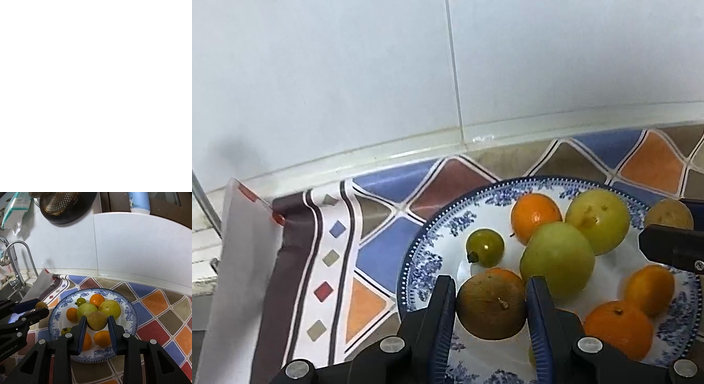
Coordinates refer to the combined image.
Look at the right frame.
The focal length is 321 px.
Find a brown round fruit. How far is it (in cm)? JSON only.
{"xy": [491, 306], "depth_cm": 11.3}
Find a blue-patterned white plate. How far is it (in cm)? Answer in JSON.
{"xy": [424, 267], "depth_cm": 22.7}
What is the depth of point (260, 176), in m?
0.27
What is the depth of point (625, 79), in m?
0.30
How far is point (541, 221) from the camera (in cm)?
23.0
